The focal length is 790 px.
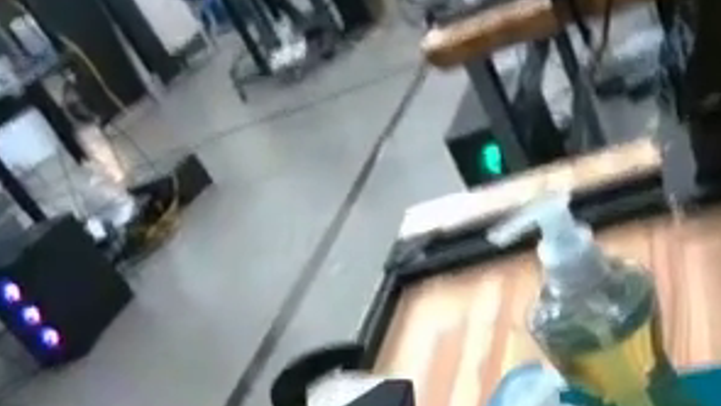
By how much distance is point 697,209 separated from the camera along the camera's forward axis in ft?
2.380

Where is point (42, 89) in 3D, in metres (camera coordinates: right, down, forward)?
(-1.610, -0.572, 4.623)

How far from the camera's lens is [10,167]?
446.3 centimetres

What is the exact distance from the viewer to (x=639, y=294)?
33.2cm

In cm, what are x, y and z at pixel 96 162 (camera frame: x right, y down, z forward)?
(-145.1, -20.9, 492.1)

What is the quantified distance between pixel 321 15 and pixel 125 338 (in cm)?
340.3

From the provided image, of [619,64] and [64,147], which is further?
[64,147]

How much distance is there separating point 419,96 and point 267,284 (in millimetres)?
1787

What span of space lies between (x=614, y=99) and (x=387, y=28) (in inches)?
149.77

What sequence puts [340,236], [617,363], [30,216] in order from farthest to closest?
[30,216] > [340,236] > [617,363]

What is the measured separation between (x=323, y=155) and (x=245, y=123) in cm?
156.1

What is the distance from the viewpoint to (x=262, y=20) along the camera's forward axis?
618.6 cm

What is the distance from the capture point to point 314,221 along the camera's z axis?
3.758 metres

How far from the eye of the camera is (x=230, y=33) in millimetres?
6200

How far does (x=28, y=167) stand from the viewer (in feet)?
15.272

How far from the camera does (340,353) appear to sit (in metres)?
0.756

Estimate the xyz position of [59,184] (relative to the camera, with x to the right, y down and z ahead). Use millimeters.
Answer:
(-1596, -80, 4766)

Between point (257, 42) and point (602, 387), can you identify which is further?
point (257, 42)

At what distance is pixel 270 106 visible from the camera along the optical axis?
6.071 m

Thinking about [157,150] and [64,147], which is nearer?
[64,147]

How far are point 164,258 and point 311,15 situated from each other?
2.680m

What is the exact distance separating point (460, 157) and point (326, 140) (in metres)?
2.490

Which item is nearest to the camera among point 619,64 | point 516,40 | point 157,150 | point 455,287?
point 455,287
